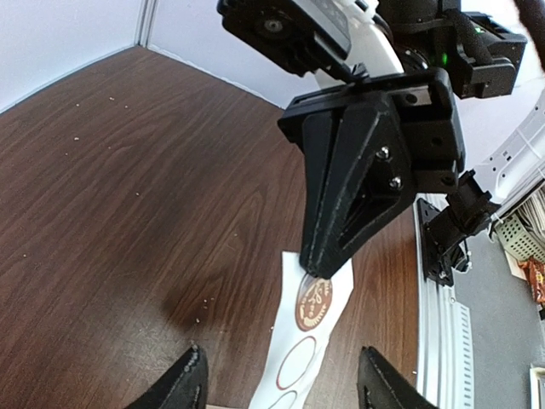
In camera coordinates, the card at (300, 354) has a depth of 12.7 cm.
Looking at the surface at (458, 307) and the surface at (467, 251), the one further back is the surface at (467, 251).
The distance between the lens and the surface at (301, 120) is 15.4 cm.
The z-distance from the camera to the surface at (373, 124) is 11.6 cm.
